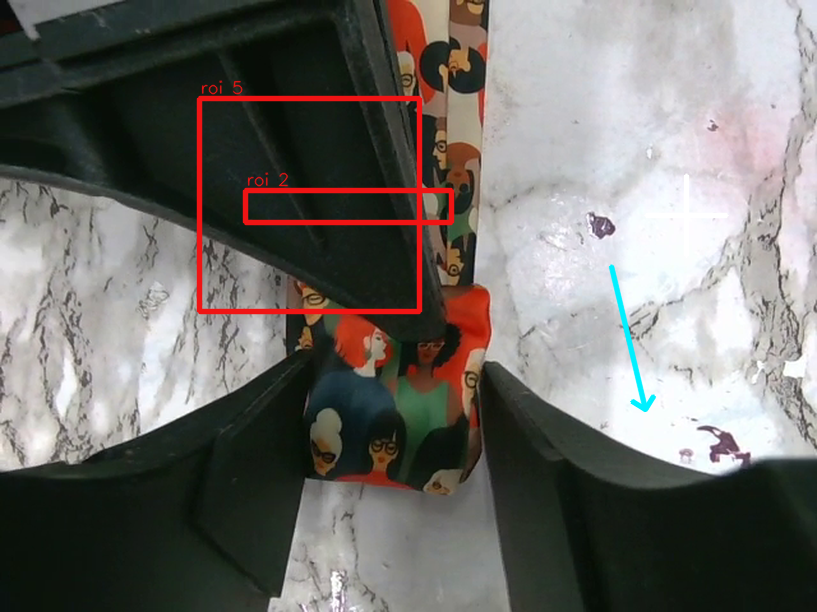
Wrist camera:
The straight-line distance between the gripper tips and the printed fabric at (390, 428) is 2.7 cm.
